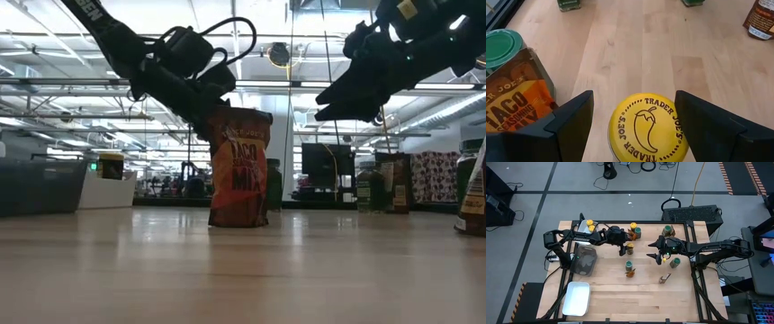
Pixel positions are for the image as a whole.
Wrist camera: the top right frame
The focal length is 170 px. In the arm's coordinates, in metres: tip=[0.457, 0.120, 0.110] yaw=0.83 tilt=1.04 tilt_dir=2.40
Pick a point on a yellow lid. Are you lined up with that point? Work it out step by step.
Yellow lid: at (648, 130)
Going straight down, the gripper lands at: (634, 102)
Error right in the image ≈ 0.007 m
Error up in the image ≈ -0.018 m
Image right, in the arm's axes = (cos(yaw), sin(yaw)) = (cos(0.83), sin(0.83)) = (0.675, 0.738)
Image up, in the arm's axes = (-sin(yaw), cos(yaw)) = (-0.738, 0.675)
Move = error right * image right + error up * image up = 0.007 * (0.675, 0.738) + (-0.018) * (-0.738, 0.675) = (0.018, -0.007) m
New position = tip + move = (0.457, 0.120) + (0.018, -0.007) = (0.475, 0.113) m
Distance to move = sqrt(0.018^2 + (-0.007)^2) = 0.019 m
Lined up (within 0.02 m)? 0.019 < 0.02, so yes
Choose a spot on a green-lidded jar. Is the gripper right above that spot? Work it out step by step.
Green-lidded jar: at (494, 50)
Going straight down, the gripper lands at: (634, 102)
Error right in the image ≈ -0.113 m
Error up in the image ≈ 0.047 m
Image right, in the arm's axes = (cos(yaw), sin(yaw)) = (cos(0.83), sin(0.83)) = (0.675, 0.738)
Image up, in the arm's axes = (-sin(yaw), cos(yaw)) = (-0.738, 0.675)
Move = error right * image right + error up * image up = -0.113 * (0.675, 0.738) + 0.047 * (-0.738, 0.675) = (-0.111, -0.052) m
New position = tip + move = (0.457, 0.120) + (-0.111, -0.052) = (0.346, 0.068) m
Distance to move = sqrt((-0.111)^2 + (-0.052)^2) = 0.123 m
Lined up (within 0.02 m)? 0.123 >= 0.02, so no
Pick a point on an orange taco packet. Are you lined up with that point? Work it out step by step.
Orange taco packet: at (500, 105)
Going straight down, the gripper lands at: (634, 102)
Error right in the image ≈ -0.105 m
Error up in the image ≈ 0.010 m
Image right, in the arm's axes = (cos(yaw), sin(yaw)) = (cos(0.83), sin(0.83)) = (0.675, 0.738)
Image up, in the arm's axes = (-sin(yaw), cos(yaw)) = (-0.738, 0.675)
Move = error right * image right + error up * image up = -0.105 * (0.675, 0.738) + 0.010 * (-0.738, 0.675) = (-0.078, -0.071) m
New position = tip + move = (0.457, 0.120) + (-0.078, -0.071) = (0.379, 0.049) m
Distance to move = sqrt((-0.078)^2 + (-0.071)^2) = 0.105 m
Lined up (within 0.02 m)? 0.105 >= 0.02, so no
